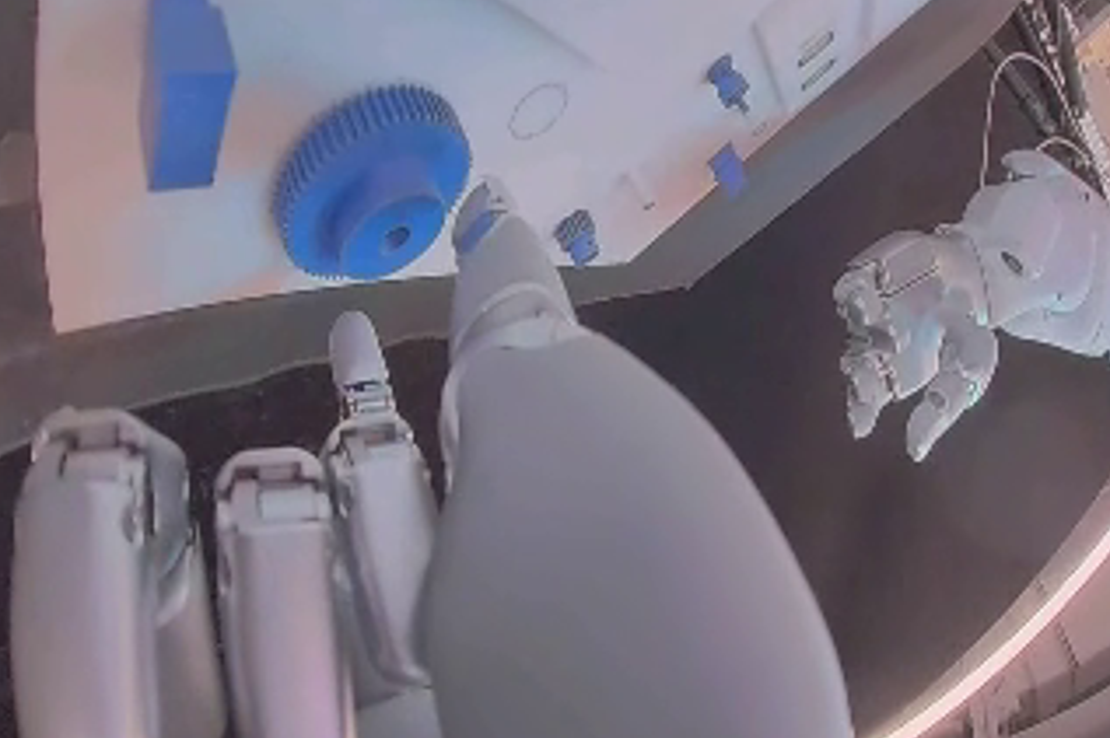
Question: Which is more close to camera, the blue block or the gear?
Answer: The blue block is in front.

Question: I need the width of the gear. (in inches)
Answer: Just about 2.2 inches.

